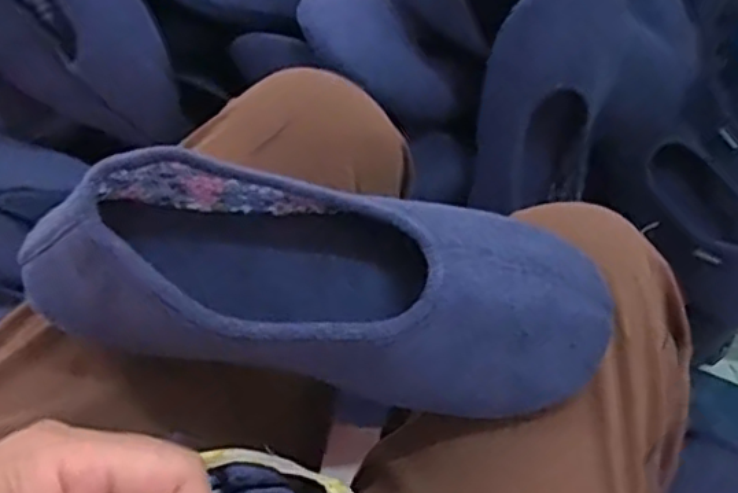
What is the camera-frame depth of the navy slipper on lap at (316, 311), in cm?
34.0
